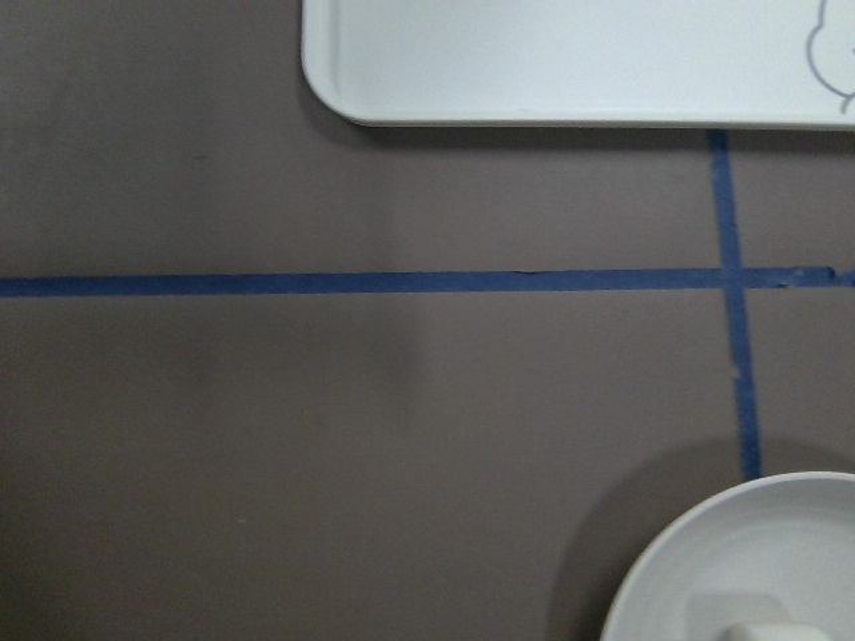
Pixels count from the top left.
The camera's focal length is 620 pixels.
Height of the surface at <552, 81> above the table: 0.000 m
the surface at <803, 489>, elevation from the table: 0.022 m
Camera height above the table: 0.295 m
